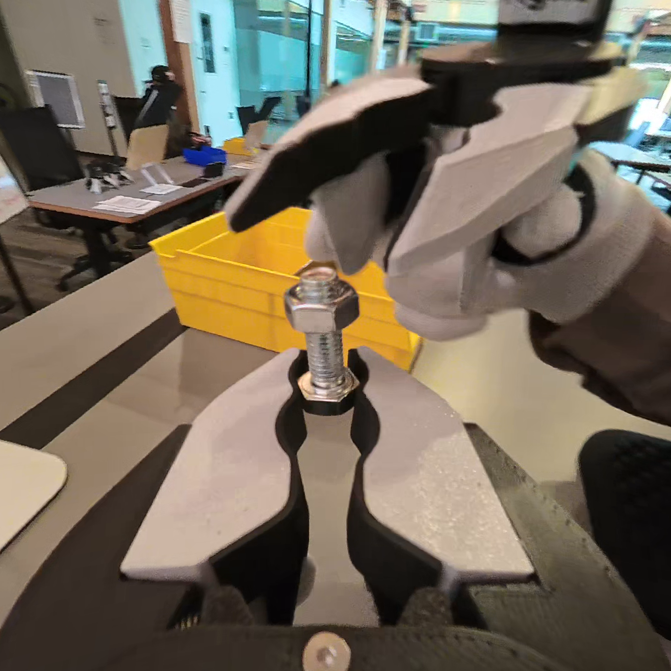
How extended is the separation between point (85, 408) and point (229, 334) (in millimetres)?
167

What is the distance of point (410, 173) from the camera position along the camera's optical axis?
0.171 meters

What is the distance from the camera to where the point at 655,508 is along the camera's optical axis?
281 millimetres

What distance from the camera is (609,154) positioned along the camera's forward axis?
451.2cm

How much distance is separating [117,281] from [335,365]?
1.889ft

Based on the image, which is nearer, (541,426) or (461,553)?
(461,553)

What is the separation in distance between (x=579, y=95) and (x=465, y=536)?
130mm

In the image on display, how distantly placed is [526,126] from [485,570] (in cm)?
10.6

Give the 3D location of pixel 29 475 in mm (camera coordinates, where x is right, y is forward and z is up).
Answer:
(-233, 282, -107)

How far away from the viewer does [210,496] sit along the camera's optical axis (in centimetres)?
7.1

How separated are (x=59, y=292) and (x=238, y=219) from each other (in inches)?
133.29

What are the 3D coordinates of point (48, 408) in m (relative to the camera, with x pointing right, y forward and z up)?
(-0.264, 0.349, -0.069)

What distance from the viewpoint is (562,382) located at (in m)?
0.445

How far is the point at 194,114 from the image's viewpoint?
419.9 centimetres

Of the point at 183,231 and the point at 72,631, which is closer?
the point at 72,631

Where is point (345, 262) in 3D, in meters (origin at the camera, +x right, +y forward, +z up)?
(0.004, 0.165, 0.029)

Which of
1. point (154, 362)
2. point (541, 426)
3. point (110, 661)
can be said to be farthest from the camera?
point (154, 362)

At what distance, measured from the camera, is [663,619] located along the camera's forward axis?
220 millimetres

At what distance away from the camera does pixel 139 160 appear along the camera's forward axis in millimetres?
2427

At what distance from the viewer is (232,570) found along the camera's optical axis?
5.9 centimetres

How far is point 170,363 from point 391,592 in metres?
0.401

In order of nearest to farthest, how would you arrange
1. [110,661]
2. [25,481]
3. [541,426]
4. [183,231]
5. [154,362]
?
1. [110,661]
2. [25,481]
3. [541,426]
4. [154,362]
5. [183,231]
